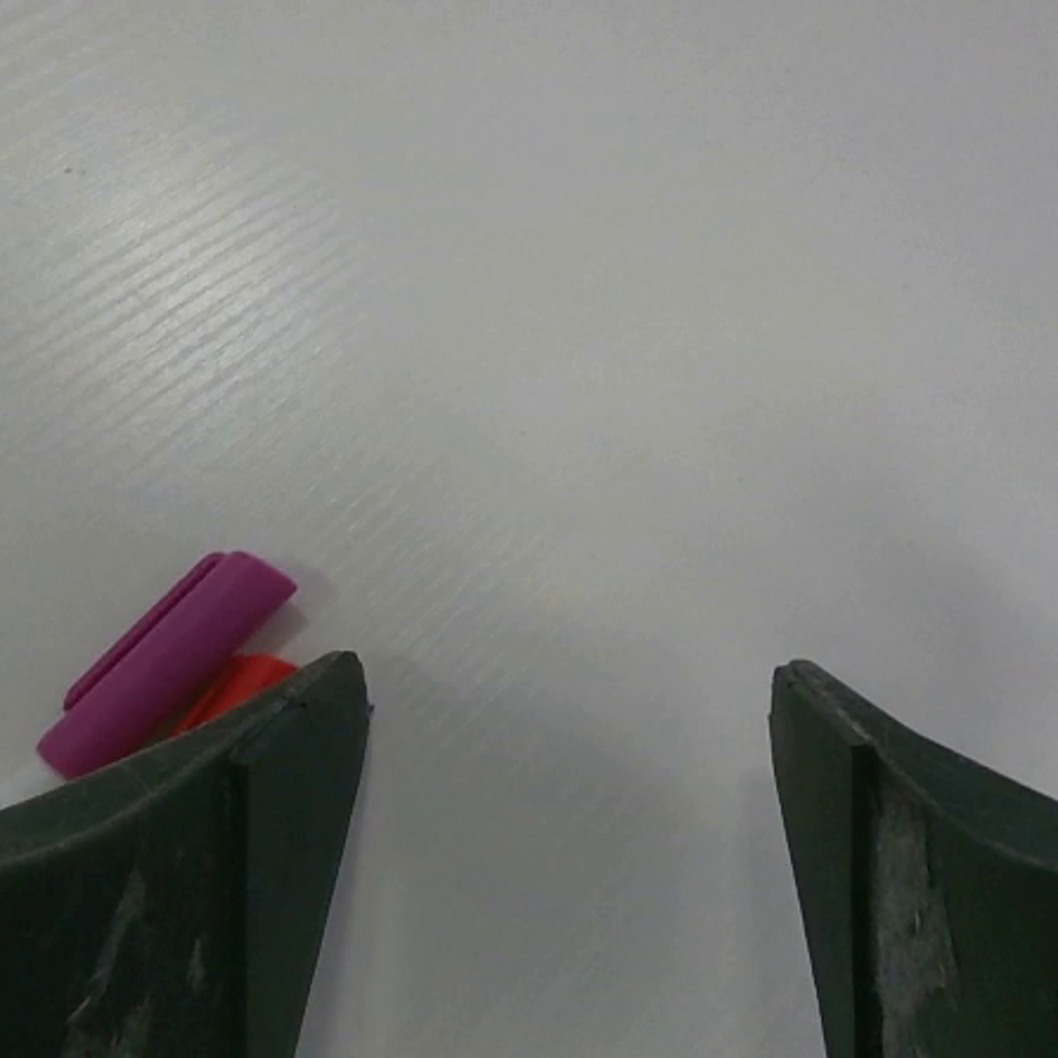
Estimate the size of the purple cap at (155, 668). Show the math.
Physical span: about 4.0 cm
Edge pixels: (56, 768), (262, 562)
Span in the image = sqrt((262 - 56)^2 + (768 - 562)^2) = 291 px
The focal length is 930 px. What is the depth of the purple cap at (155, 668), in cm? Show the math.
Depth = focal length * physical span / span in the image = 930 * 4.0 / 291 = 12.8 cm
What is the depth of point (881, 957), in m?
0.089
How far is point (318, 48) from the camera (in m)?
0.174
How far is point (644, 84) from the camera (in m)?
0.194
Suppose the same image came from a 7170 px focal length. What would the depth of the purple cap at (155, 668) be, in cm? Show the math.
Depth = focal length * physical span / span in the image = 7170 * 4.0 / 291 = 98.6 cm
